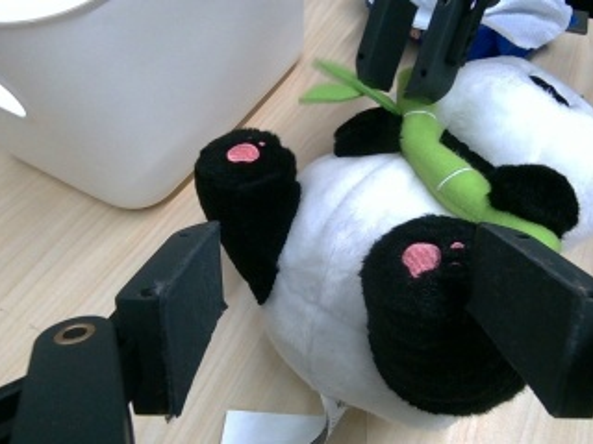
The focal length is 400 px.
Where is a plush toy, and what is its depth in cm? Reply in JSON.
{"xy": [347, 235], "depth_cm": 16.1}
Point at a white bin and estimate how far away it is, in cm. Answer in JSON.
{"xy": [102, 84], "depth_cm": 20.4}
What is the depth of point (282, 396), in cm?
22.0
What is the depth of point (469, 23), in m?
0.155
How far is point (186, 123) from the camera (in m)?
0.273
